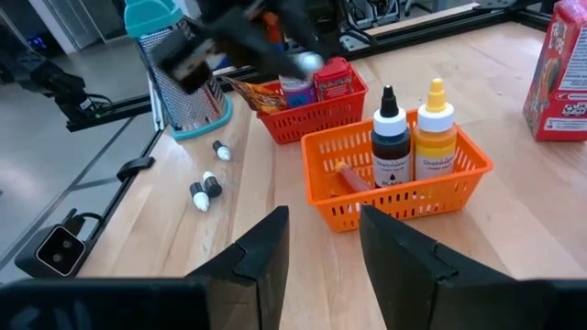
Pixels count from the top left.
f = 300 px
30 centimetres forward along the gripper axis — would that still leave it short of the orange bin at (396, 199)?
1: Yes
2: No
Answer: 2
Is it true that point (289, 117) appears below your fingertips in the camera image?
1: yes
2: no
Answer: 2
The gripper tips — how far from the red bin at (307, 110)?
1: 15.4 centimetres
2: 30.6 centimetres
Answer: 2
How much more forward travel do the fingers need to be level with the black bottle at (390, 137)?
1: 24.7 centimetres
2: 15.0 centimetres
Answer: 2
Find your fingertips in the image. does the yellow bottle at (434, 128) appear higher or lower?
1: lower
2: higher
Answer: 2
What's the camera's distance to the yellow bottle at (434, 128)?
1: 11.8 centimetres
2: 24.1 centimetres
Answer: 2
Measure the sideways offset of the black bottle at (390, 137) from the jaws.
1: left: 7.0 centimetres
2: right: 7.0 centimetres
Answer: 2
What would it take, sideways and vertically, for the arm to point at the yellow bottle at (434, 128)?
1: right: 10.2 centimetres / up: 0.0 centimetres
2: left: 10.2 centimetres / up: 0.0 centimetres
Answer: 1
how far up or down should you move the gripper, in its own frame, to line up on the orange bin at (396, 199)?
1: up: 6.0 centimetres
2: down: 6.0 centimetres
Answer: 2
